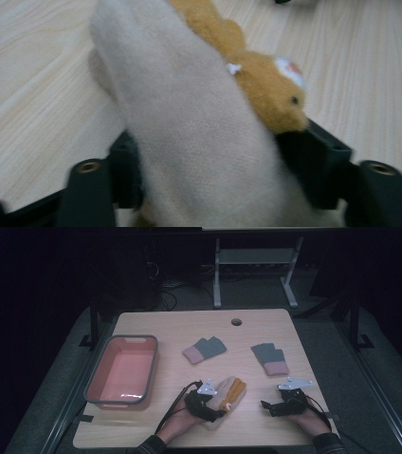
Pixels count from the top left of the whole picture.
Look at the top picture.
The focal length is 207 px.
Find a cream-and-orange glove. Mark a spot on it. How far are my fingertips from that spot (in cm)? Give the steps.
Where the fingertips would meet: at (218, 127), depth: about 11.4 cm
Cream-and-orange glove: at (199, 123), depth: about 7.3 cm
Ahead = object depth - fingertip depth = 7.3 - 11.4 = -4.1 cm
Right of the fingertips: about -1.0 cm
Down from the fingertips: about -0.4 cm
Distance = sqrt(ahead^2 + right^2 + down^2) = sqrt((-4.1)^2 + (-1.0)^2 + (-0.4)^2) = 4.2 cm
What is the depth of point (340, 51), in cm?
16.2
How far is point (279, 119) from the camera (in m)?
0.08
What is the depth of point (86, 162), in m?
0.07
